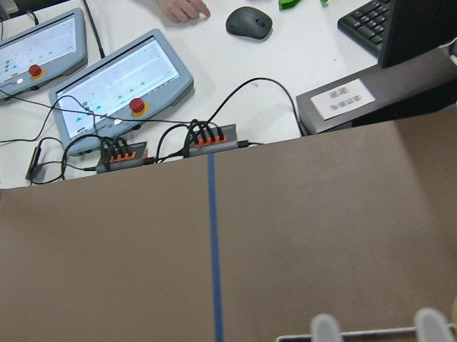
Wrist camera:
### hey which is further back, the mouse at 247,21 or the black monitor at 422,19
mouse

